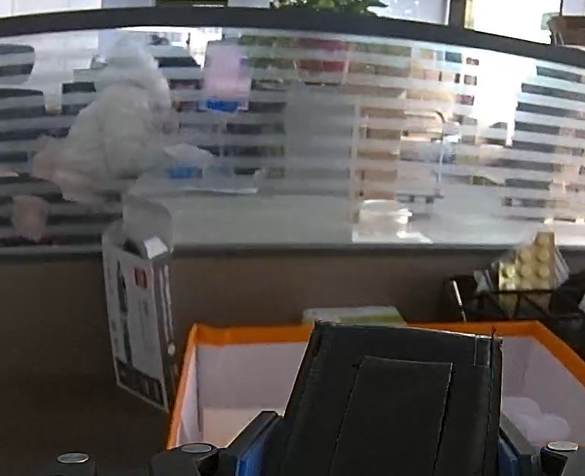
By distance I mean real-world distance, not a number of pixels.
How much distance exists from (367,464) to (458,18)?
19.075ft

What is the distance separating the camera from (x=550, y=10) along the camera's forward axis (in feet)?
16.41

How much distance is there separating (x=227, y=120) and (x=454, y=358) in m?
0.41

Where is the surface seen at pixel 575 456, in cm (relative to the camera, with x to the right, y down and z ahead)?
(5.0, 3.9, 8.6)

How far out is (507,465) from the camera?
0.10m

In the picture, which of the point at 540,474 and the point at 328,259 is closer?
the point at 540,474

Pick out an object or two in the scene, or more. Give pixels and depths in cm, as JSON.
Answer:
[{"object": "orange box", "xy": [213, 361], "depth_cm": 43.3}, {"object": "black flat pouch", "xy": [383, 445], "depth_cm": 11.0}, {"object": "small carton", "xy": [141, 324], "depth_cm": 47.7}]

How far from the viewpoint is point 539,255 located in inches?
21.97

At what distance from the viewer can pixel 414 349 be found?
133mm

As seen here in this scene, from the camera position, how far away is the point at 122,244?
0.49 m

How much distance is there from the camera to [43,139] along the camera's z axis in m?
0.48

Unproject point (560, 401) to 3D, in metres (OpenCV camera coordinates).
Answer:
(0.208, 0.127, 0.394)

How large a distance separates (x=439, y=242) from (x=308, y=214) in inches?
5.42

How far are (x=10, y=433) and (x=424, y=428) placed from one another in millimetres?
455

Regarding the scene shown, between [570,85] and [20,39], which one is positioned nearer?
[20,39]

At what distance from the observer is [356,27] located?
490mm

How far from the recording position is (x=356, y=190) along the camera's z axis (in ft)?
1.75
